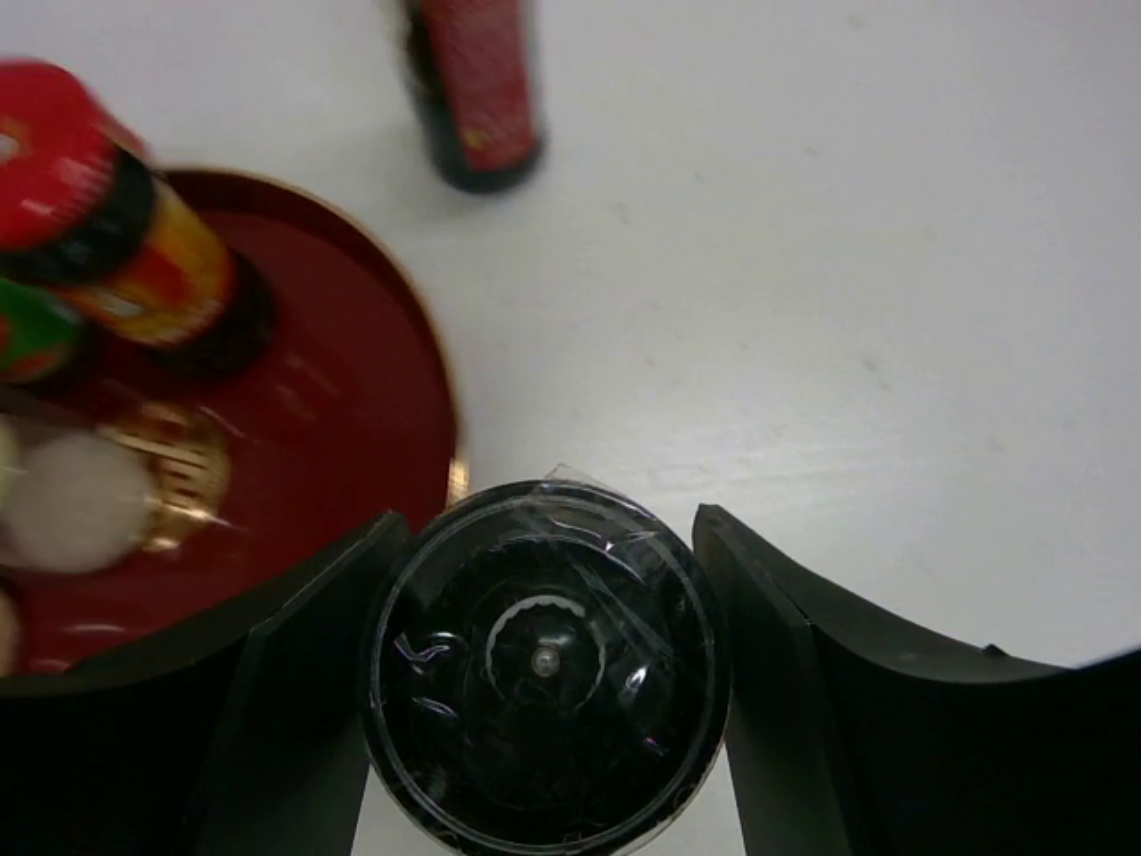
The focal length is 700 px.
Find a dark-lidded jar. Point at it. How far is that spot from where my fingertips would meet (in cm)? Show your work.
Where the fingertips would meet: at (550, 525), depth ≈ 14.9 cm
Dark-lidded jar: at (97, 230), depth ≈ 22.6 cm
Forward = object depth − fingertip depth = 22.6 − 14.9 = 7.7 cm
Right of the fingertips ≈ -15.1 cm
Down from the fingertips ≈ -8.6 cm
Total distance = √(forward² + right² + down²) = √(7.7² + (-15.1)² + (-8.6)²) = 19.0 cm
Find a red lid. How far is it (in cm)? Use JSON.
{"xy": [57, 152], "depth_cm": 21.3}
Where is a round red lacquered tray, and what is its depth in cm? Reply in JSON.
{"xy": [343, 428], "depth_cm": 33.0}
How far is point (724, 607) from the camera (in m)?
0.122
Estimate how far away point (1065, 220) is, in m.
0.354
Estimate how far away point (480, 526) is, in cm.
12.0
